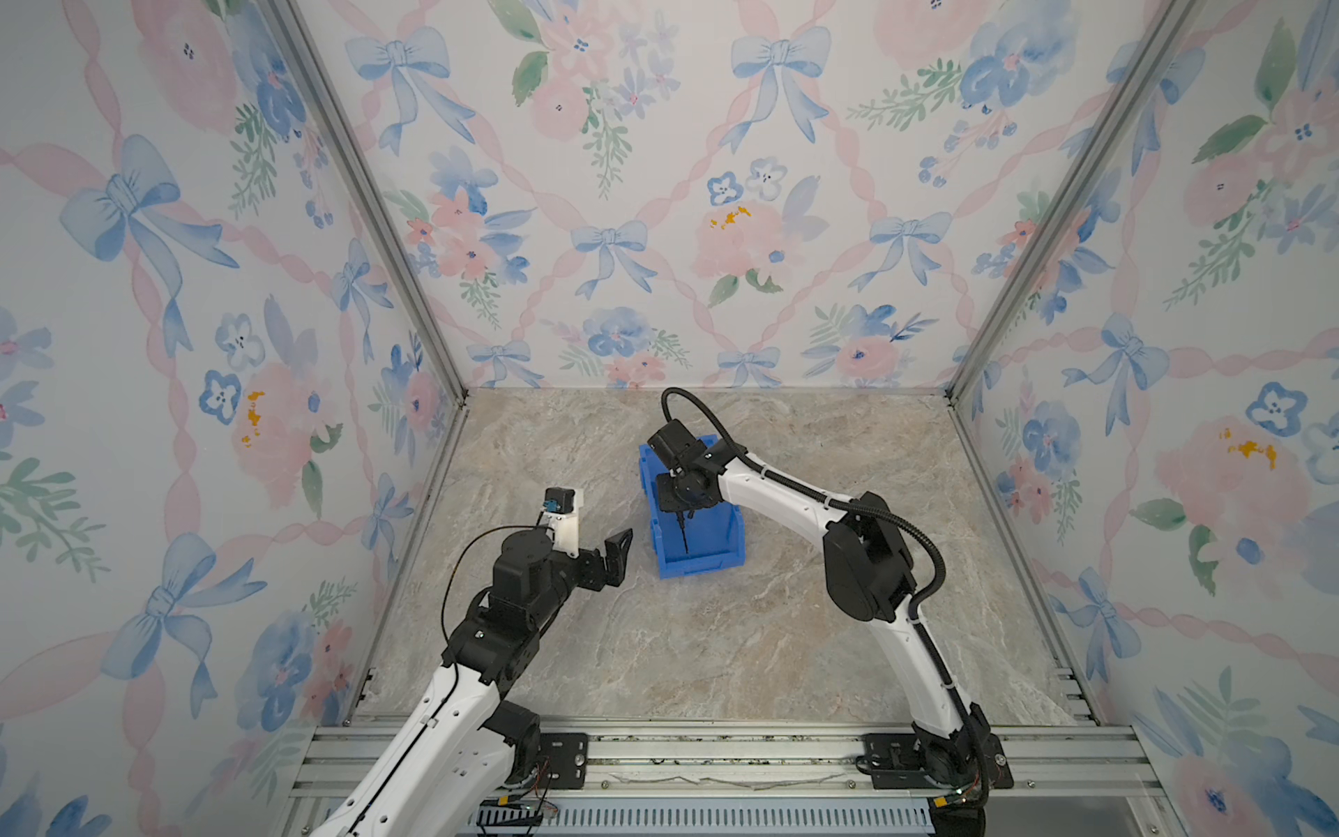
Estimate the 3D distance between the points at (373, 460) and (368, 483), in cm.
4.2
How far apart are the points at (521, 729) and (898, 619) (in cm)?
48.4
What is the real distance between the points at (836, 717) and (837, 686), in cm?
4.5
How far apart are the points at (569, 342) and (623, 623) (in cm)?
61.4
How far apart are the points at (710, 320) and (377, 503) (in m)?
0.74
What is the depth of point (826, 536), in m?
0.58
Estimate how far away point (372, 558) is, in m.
0.93
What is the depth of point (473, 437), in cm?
114.8
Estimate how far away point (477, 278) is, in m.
1.04
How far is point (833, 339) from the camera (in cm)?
115.0
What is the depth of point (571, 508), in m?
0.69
